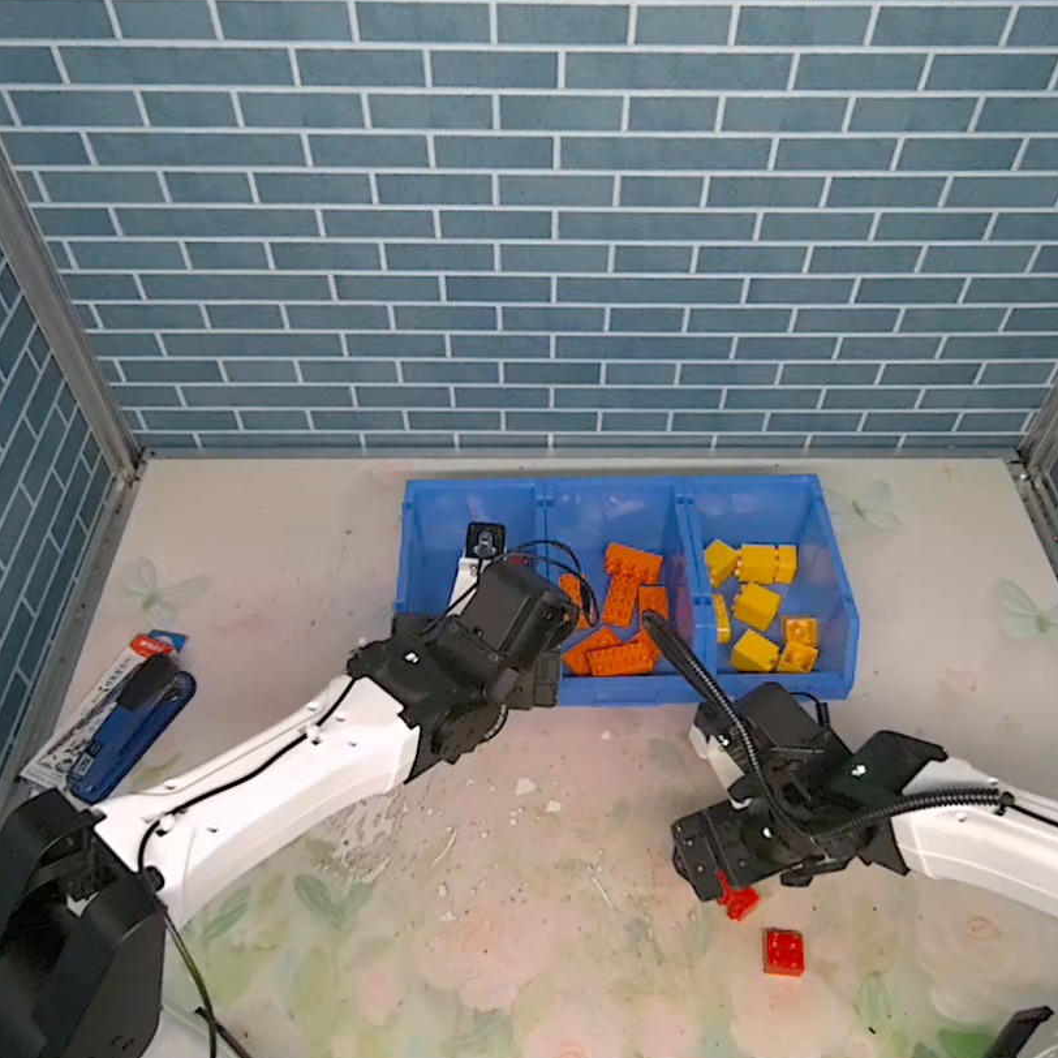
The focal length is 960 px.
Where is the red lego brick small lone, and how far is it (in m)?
(785, 953), 0.832 m
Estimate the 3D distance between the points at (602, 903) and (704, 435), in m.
0.65
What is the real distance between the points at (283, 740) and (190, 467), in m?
0.82
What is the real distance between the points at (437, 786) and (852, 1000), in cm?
42.4
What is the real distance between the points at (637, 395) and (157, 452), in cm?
64.2
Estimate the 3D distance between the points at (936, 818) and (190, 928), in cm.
65.3
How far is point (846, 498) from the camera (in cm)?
120.7
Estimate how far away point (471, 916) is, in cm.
87.3
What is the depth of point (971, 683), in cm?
104.0
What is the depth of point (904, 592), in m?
1.13
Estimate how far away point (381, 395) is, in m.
1.22
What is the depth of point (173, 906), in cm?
45.4
